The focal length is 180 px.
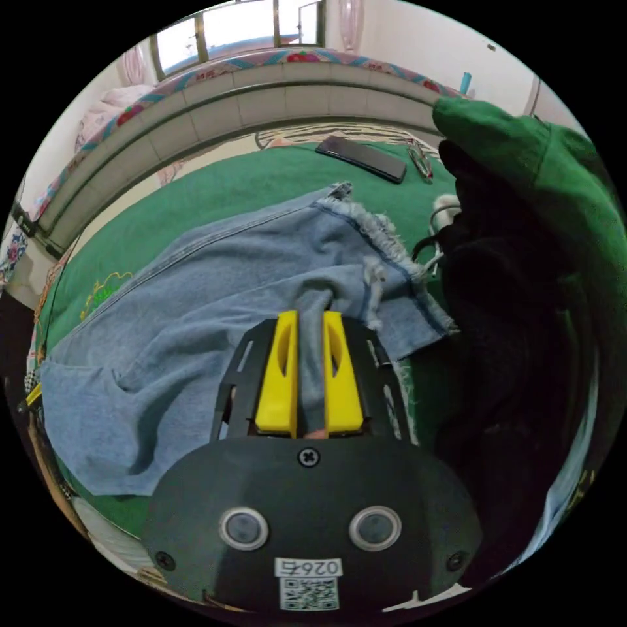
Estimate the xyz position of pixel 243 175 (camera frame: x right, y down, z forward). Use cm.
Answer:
(-18.0, -35.9, 35.9)

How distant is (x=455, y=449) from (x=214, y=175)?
73.4cm

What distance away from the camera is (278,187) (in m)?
0.344

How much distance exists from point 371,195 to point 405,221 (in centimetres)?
9.7

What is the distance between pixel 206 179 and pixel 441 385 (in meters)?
0.696

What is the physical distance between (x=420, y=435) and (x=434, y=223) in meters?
0.382

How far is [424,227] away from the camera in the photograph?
1.060 ft

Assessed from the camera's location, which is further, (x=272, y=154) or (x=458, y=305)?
(x=272, y=154)

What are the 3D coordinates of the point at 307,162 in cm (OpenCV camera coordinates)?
(-2.0, -40.1, 37.6)

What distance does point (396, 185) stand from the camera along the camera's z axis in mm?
365

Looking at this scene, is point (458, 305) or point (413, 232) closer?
point (458, 305)

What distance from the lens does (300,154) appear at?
1.278 feet

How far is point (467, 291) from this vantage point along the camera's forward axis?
0.427ft

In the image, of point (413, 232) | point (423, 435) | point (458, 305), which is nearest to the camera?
point (458, 305)

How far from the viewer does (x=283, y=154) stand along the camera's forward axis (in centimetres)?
38.9

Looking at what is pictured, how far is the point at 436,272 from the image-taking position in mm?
285

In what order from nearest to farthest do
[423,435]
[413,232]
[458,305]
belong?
[458,305] → [423,435] → [413,232]

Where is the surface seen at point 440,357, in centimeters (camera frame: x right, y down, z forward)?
(19.4, 6.0, 24.3)

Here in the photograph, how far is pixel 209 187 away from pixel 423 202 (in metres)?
0.534

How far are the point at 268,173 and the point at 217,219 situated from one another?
0.178 metres

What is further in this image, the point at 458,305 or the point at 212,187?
the point at 212,187

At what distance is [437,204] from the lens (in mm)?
301

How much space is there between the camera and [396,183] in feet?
1.203
